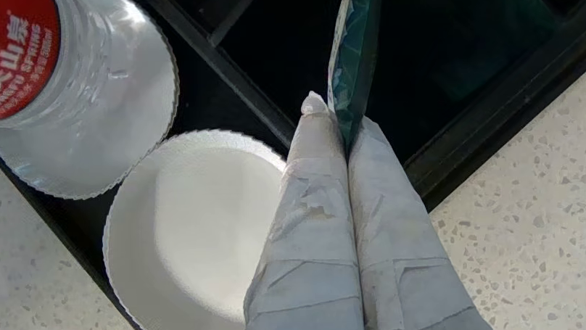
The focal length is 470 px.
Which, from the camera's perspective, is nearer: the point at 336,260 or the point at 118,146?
the point at 336,260

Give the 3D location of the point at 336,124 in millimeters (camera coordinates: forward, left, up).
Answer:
(112, -11, 10)

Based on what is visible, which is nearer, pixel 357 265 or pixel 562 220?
pixel 357 265

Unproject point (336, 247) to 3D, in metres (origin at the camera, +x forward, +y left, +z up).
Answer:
(0.081, -0.008, -0.014)

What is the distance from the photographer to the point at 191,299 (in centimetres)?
22.6

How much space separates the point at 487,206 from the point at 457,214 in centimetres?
1.4

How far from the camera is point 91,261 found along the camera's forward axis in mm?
234

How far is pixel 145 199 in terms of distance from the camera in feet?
0.733

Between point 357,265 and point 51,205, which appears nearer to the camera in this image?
point 357,265

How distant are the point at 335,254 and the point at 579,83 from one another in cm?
18.7

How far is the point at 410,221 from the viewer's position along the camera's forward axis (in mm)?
87

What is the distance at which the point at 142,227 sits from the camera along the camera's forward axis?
22.4 cm

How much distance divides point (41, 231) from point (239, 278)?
110 millimetres

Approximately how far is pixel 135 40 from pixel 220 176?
2.90 inches

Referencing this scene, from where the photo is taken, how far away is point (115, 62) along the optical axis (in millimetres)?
206

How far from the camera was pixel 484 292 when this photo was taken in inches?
8.60

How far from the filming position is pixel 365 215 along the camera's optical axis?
3.49 inches

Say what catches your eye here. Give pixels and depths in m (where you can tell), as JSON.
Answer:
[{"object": "dark green sachet", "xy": [355, 37]}, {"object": "black kettle tray", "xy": [510, 109]}, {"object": "empty white coaster", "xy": [184, 240], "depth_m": 0.228}]
